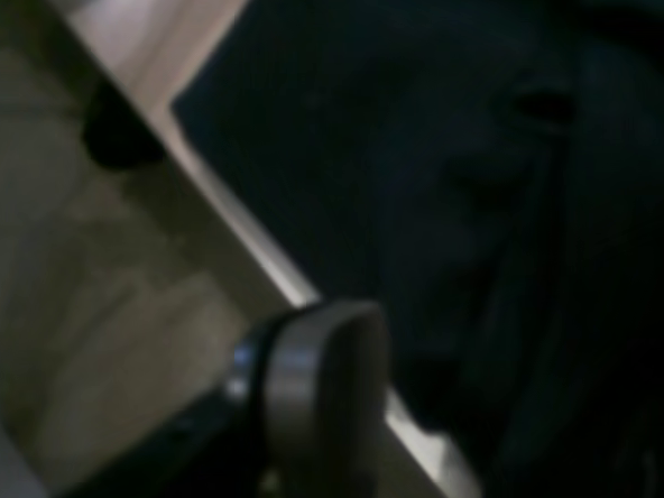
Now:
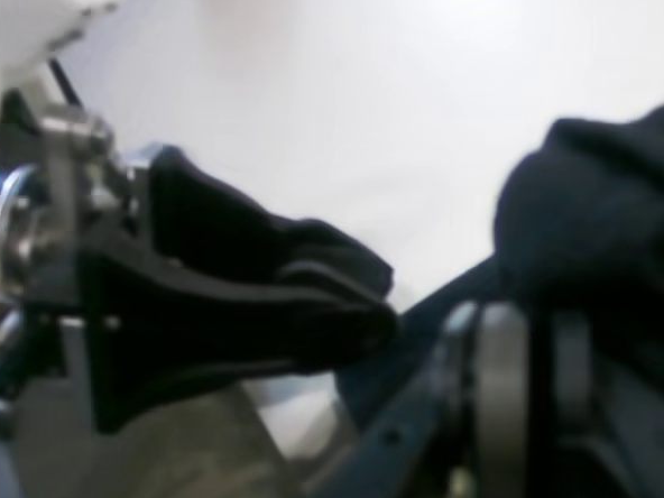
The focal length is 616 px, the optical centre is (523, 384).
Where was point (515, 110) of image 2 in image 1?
out of view
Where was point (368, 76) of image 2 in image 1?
out of view
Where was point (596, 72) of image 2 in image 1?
out of view
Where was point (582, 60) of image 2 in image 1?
out of view
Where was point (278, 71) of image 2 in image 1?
out of view
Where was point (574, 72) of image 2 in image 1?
out of view
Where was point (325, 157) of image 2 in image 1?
out of view
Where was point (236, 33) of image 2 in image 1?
out of view
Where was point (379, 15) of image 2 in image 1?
out of view
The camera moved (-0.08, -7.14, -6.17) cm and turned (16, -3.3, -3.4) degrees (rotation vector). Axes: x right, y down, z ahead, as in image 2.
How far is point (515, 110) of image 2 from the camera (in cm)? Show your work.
In image 1: out of view, so can't triangulate
Estimated depth ≈ 25.6 cm
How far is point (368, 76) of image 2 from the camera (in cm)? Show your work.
In image 1: out of view, so can't triangulate
Estimated depth ≈ 28.3 cm
